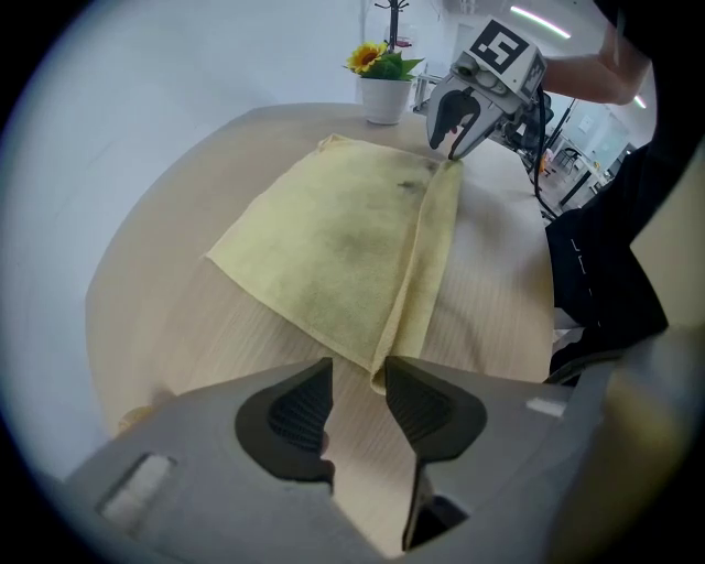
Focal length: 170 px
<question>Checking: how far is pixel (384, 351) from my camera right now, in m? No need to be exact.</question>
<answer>approx. 0.12 m</answer>
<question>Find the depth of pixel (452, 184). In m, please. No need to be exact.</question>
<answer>approx. 0.19 m</answer>
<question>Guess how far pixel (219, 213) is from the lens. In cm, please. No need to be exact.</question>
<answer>approx. 18 cm</answer>
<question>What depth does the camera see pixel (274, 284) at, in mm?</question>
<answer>approx. 141 mm</answer>
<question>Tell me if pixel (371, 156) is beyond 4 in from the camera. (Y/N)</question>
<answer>Y</answer>
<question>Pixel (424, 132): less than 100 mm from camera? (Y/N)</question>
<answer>N</answer>
